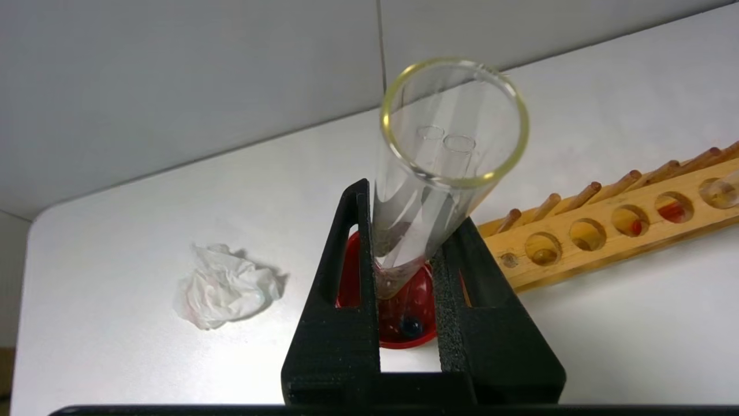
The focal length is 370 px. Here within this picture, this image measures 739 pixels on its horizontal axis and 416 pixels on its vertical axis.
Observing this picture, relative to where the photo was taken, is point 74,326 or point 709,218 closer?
point 709,218

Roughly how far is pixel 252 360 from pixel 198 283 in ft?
0.27

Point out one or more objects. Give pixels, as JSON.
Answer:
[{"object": "clear test tube", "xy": [430, 191]}]

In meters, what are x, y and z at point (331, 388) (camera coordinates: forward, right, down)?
(0.068, -0.006, 0.034)

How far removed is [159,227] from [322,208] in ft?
0.55

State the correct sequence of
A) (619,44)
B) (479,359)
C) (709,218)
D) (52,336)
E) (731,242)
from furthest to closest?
(619,44) → (52,336) → (731,242) → (709,218) → (479,359)

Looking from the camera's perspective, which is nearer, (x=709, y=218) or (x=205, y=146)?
(x=709, y=218)

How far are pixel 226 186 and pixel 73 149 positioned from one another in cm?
13.5

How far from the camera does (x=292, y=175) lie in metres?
0.38

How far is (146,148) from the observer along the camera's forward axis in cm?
35.9

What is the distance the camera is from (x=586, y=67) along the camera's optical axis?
0.39 meters

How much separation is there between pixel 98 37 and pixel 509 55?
0.35m

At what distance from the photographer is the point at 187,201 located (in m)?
0.38

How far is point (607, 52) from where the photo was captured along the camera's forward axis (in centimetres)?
39.4

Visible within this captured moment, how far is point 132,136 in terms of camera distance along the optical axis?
340mm

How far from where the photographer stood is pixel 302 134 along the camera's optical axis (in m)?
0.40

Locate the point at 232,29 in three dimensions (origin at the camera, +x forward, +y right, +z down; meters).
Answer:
(0.272, -0.098, -0.129)

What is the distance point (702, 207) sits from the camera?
0.765 ft
